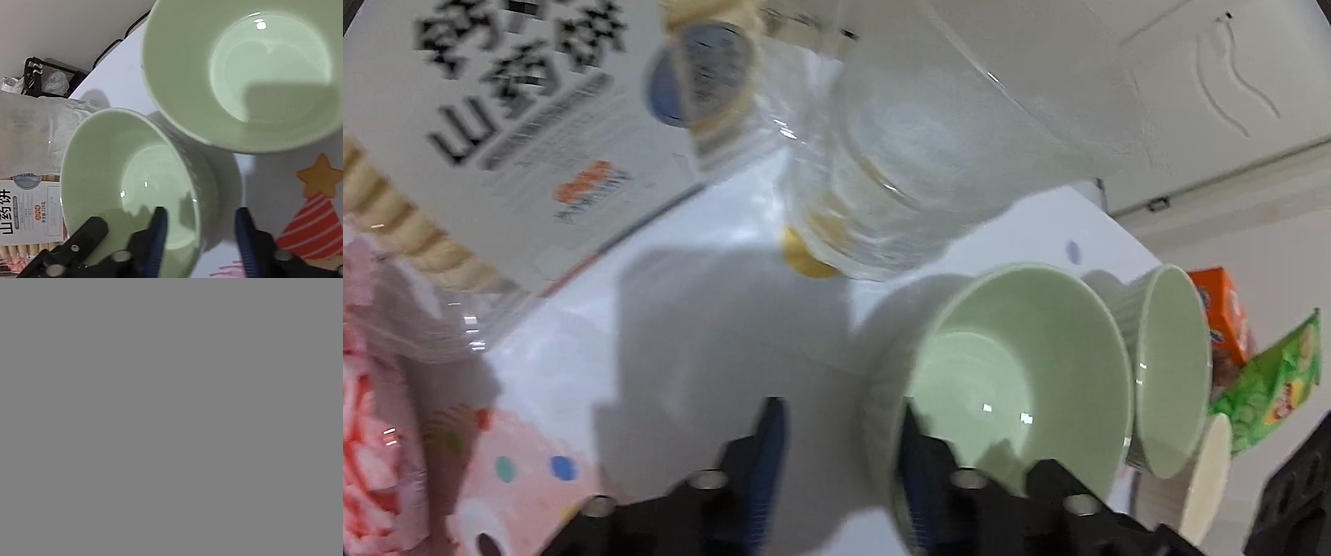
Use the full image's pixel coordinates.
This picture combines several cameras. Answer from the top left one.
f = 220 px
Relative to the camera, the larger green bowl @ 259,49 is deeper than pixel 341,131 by 31 mm.
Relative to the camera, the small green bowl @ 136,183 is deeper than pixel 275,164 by 54 mm.
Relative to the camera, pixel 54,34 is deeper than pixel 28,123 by 569 mm.
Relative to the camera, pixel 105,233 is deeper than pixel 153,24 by 44 mm.
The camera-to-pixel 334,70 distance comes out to 106 mm.
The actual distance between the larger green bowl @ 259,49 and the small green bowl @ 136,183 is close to 141 mm.
